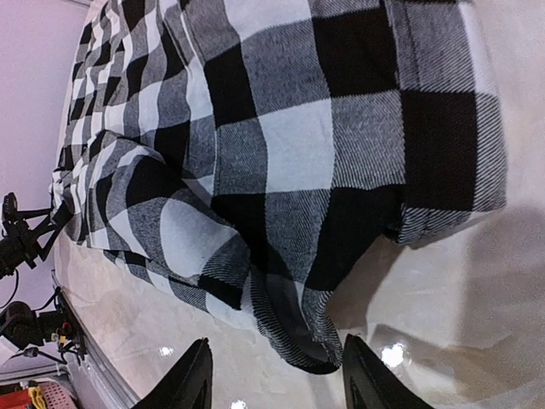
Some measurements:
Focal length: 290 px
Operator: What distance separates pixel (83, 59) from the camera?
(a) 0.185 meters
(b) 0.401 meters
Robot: (b) 0.401 meters
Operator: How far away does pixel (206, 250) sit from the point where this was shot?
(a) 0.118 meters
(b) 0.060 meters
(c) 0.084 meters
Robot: (a) 0.118 meters
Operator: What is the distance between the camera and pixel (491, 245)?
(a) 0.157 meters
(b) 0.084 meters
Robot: (b) 0.084 meters
